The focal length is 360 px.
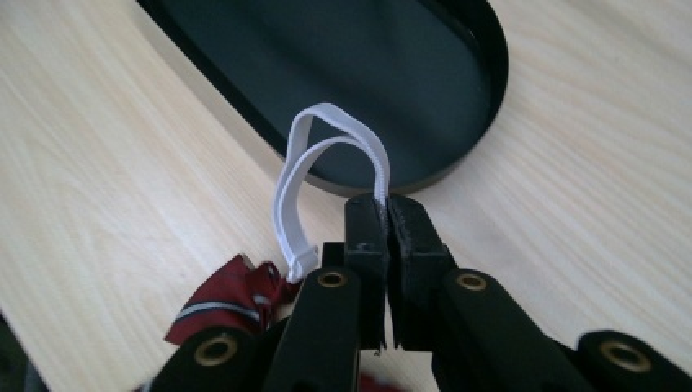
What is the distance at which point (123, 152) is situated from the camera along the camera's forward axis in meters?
0.234

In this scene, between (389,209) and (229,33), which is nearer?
(389,209)

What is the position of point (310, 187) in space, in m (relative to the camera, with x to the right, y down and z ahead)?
(-0.021, -0.005, 0.221)

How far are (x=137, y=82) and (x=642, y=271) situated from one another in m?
0.339

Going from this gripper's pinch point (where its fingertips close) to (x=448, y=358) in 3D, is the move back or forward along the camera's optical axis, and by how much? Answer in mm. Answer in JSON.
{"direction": "back", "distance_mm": 46}

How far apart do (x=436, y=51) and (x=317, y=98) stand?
0.086 metres

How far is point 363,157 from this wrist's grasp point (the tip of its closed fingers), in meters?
0.118

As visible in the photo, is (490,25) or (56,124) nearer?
(490,25)

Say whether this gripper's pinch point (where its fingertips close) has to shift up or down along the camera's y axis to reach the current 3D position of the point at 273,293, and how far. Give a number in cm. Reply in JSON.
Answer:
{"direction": "down", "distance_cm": 4.9}

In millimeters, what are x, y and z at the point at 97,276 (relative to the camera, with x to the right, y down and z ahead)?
(-152, 50, 215)

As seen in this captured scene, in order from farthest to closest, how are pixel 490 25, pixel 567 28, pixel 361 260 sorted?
pixel 567 28 > pixel 490 25 > pixel 361 260

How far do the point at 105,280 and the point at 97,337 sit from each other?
0.107 ft

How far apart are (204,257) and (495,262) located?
172 millimetres

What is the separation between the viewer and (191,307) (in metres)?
0.197

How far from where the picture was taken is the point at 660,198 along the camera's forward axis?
20.9 cm

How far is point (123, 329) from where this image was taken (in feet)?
0.678

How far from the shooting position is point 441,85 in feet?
0.758

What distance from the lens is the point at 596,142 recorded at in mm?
219

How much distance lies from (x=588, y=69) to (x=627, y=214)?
97 millimetres

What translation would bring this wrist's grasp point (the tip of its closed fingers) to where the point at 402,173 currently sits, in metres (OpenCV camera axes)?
(0.026, -0.020, 0.107)

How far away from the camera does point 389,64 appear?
23.7cm

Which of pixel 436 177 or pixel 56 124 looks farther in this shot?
pixel 56 124

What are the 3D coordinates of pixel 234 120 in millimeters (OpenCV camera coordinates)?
(-74, -50, 235)

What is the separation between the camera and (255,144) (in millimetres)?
230

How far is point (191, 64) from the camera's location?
247 millimetres

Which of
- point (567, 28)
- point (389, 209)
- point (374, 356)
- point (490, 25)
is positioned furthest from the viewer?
point (567, 28)

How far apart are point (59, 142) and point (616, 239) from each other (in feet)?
1.175
